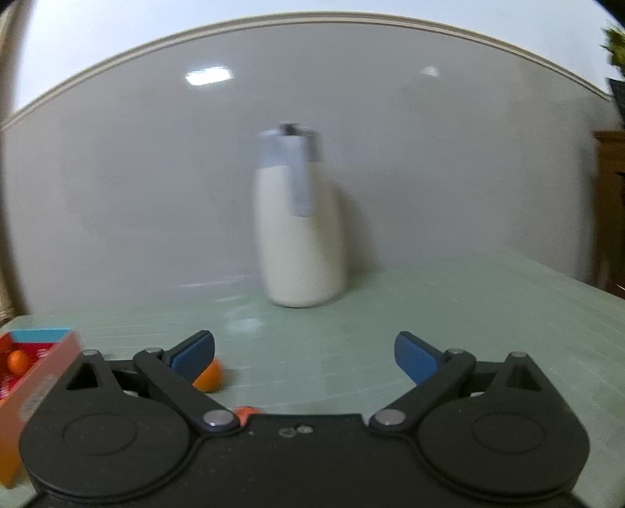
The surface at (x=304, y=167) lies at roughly 33.3 cm from the camera.
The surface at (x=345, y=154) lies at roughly 49.9 cm from the camera.
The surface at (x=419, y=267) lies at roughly 52.4 cm from the camera.
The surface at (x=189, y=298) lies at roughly 51.8 cm from the camera.
